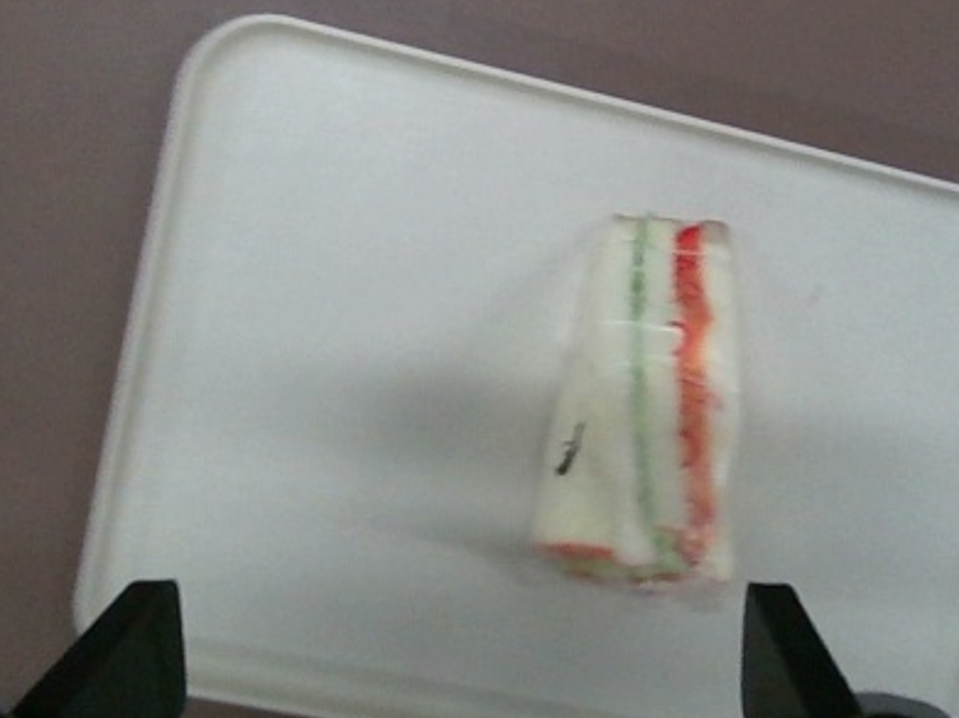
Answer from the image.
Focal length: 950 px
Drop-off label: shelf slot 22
Q1. Across, is the sandwich at pixel (646, 403) bigger than 13 cm?
A1. No

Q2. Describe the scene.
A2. A wrapped item with pale layers and green and red stripes lies on a pale, raised-edge tray. The tray rests on a brownish surface. Two dark gripper fingers show at the bottom corners of the view.

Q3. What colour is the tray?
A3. Off-white

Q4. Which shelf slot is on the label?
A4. The label says shelf slot 22.

Q5. What's the end-to-end length of the sandwich at pixel (646, 403)? (in cm) Number only.
A5. 14.1

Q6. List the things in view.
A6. Wrapped sandwich, tray, brown surface, gripper fingers

